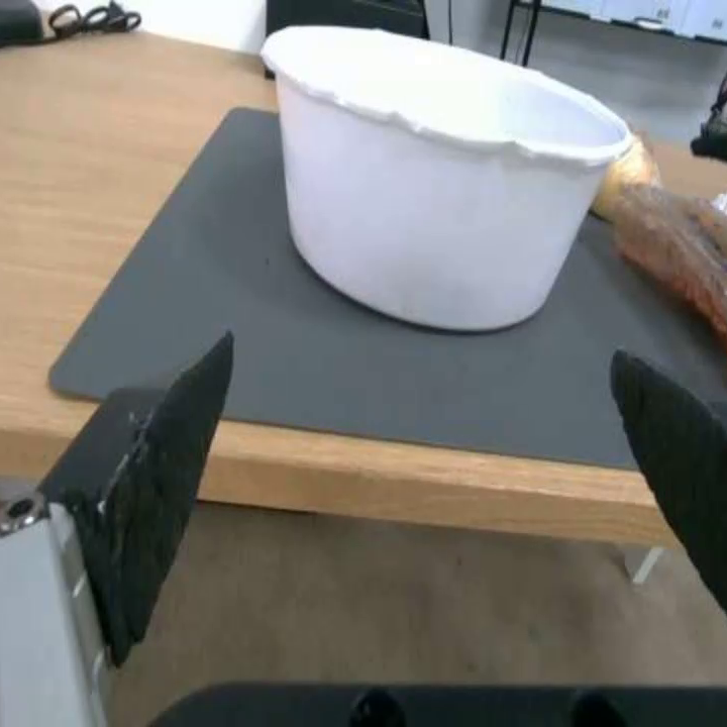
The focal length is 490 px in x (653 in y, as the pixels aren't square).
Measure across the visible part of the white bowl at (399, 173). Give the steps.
True size: about 17.6 cm
Edges: (283, 137), (577, 229)
Size in the image = sqrt((577 - 283)^2 + (229 - 137)^2) = 308 px
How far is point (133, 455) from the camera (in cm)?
8.4
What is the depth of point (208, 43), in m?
0.734
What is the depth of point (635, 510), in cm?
23.1
